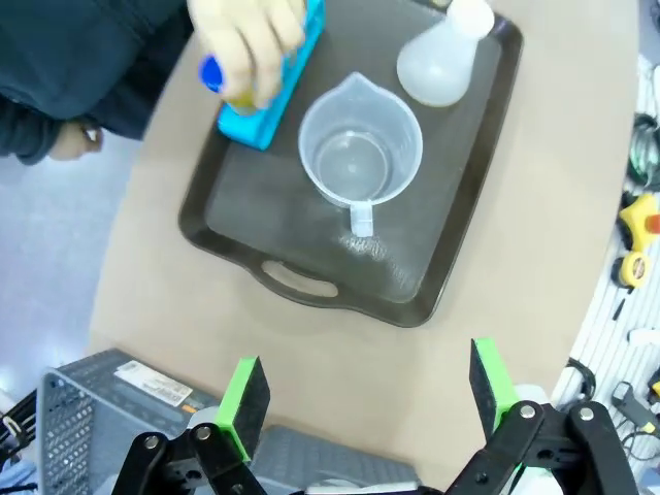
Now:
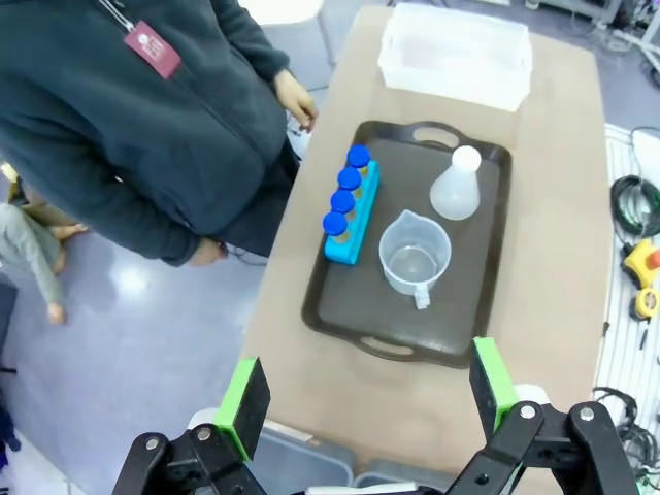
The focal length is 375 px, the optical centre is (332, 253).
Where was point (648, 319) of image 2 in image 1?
[630, 288]
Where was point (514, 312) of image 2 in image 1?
[489, 255]
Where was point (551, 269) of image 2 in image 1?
[548, 205]
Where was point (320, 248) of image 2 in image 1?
[213, 121]
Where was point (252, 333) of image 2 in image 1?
[116, 240]
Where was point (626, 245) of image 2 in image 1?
[625, 193]
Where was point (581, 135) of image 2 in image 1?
[609, 45]
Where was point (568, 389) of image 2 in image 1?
[537, 368]
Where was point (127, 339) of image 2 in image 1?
[33, 215]
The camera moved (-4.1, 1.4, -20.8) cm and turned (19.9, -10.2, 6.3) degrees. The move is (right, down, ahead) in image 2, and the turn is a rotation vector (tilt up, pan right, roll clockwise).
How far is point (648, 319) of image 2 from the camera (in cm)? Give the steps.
Match in image 1: (630, 288)
Lens distortion: too large to triangulate
Depth by eye ≈ 58.7 cm
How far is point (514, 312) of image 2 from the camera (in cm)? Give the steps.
Match in image 1: (489, 255)
Lens distortion: too large to triangulate
Depth by eye ≈ 55.3 cm
